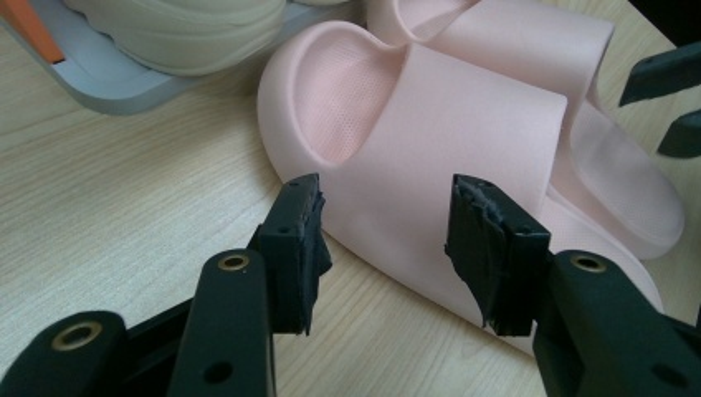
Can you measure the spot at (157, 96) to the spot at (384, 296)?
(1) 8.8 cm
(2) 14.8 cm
2
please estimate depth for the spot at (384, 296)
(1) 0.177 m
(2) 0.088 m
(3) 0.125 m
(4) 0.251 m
1
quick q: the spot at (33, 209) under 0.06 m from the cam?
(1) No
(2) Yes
1
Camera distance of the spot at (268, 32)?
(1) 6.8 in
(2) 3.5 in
1
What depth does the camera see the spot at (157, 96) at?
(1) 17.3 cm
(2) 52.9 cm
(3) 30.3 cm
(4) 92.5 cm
1
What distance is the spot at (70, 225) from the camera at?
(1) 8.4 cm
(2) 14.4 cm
2
